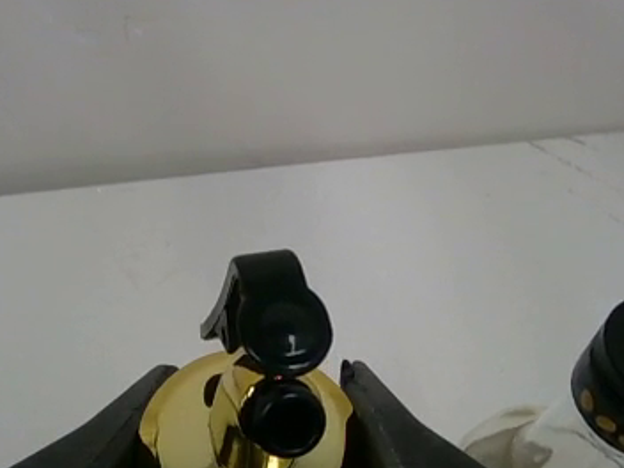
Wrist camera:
### Does the gap between the lens and the spot at pixel (x=449, y=270) exceed 40 inches?
no

### Does the gap between the lens and the spot at pixel (x=46, y=45) exceed 10 inches?
yes

### Does the gap between the lens and the spot at pixel (x=101, y=13) exceed 13 inches?
yes

### Does the gap between the lens and the spot at pixel (x=190, y=130) exceed 10 inches?
yes

### Does the gap between the lens and the spot at pixel (x=15, y=227) exceed 30 inches?
no

### Does the gap between the lens and the spot at pixel (x=355, y=311) exceed 40 inches?
no

### distance from the spot at pixel (x=15, y=227) to the spot at pixel (x=101, y=13) (inches)?
6.2

### How far away from the viewer does the spot at pixel (x=110, y=222) sit (inches)?
19.1

